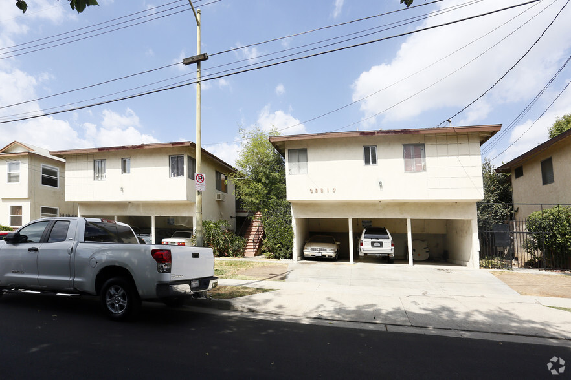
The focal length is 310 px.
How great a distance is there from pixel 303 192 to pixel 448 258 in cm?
1010

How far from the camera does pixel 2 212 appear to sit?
20.5m

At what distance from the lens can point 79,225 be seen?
246 inches

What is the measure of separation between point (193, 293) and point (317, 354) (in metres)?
2.54

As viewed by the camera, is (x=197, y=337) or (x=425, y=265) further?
(x=425, y=265)

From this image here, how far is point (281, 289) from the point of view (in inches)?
348

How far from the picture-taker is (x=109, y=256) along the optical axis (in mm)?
5613

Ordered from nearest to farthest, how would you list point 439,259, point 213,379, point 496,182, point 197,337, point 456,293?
point 213,379, point 197,337, point 456,293, point 439,259, point 496,182

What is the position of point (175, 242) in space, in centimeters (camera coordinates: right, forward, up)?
(-591, 1677, -284)

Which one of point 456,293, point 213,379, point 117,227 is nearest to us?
point 213,379

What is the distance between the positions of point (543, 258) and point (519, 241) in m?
3.54

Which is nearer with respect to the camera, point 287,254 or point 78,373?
point 78,373

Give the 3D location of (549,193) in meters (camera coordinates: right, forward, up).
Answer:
(13.64, 16.09, -0.18)

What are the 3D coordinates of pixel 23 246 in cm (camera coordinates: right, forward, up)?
(-546, 649, -118)

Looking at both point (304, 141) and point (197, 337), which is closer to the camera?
point (197, 337)

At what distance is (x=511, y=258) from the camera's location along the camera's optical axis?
13.1 metres

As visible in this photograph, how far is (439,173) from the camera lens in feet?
46.0

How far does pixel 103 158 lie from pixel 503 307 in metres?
19.9

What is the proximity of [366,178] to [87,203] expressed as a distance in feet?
55.4

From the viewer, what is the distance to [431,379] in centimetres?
377

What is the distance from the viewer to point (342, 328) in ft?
19.0

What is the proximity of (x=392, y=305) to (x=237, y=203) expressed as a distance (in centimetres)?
2041

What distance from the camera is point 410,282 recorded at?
10.5 m
